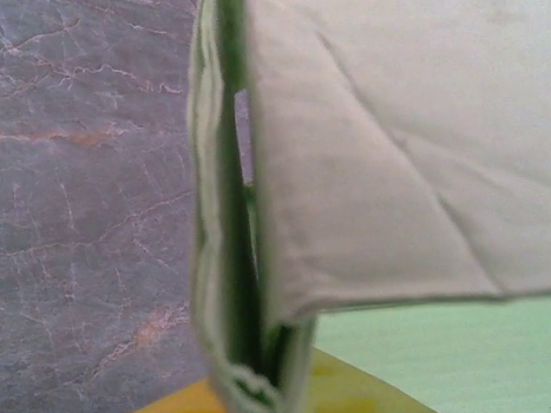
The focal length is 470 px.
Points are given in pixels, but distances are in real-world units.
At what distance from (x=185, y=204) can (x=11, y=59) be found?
110 millimetres

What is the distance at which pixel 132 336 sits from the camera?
209 millimetres

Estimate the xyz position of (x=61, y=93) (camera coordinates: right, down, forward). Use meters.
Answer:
(-0.106, -0.056, 0.228)

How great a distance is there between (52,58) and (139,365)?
0.515 feet

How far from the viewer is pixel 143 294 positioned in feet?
0.720

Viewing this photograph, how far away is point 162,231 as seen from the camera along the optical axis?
0.780 feet

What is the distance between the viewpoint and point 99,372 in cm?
19.5

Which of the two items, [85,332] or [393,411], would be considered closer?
[393,411]

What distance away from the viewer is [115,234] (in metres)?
0.220

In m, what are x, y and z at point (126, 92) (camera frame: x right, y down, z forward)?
(-0.082, -0.063, 0.254)

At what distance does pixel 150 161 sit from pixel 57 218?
6.0 centimetres

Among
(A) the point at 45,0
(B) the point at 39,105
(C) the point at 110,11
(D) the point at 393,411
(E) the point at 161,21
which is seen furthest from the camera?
(E) the point at 161,21

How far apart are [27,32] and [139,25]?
68mm

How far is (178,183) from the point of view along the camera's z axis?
255 millimetres

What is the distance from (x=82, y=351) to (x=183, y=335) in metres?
0.049

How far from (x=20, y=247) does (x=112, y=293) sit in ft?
0.144

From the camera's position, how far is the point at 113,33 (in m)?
0.262

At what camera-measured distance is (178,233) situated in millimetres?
244

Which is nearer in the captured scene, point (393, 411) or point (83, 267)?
point (393, 411)

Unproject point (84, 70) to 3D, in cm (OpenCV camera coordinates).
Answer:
(-10.1, -7.2, 24.1)

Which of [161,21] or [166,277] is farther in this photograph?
[161,21]

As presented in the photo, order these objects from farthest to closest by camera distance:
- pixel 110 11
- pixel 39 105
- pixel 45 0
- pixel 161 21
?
pixel 161 21, pixel 110 11, pixel 45 0, pixel 39 105

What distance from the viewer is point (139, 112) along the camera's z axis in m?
0.254
